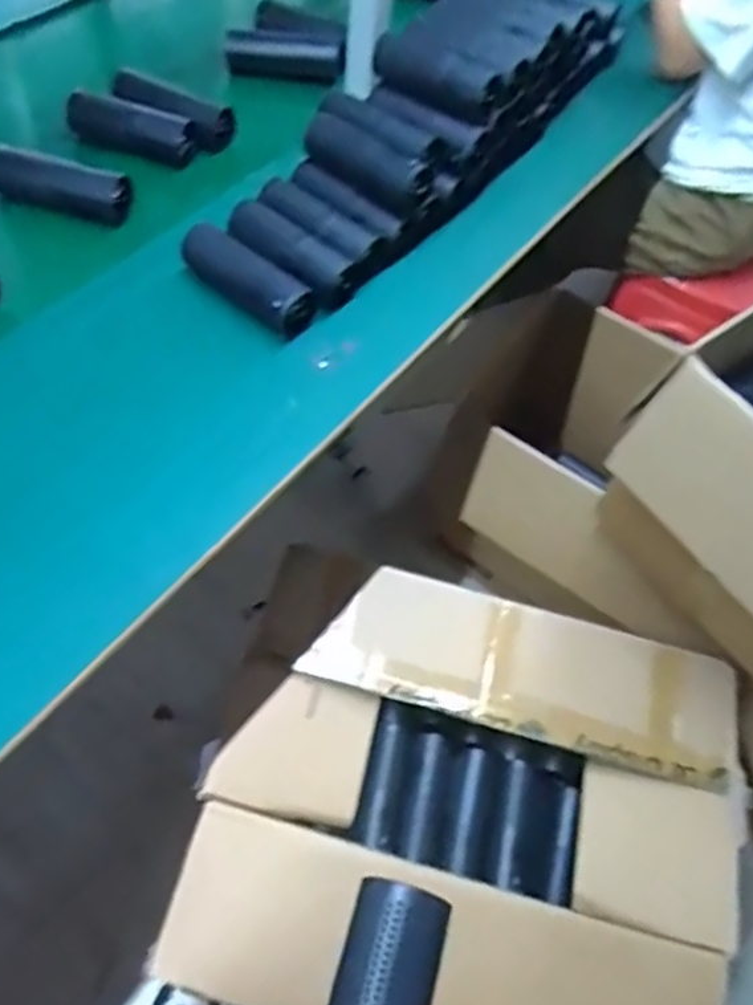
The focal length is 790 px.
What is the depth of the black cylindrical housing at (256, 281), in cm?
87.9
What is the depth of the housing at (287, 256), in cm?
91.1
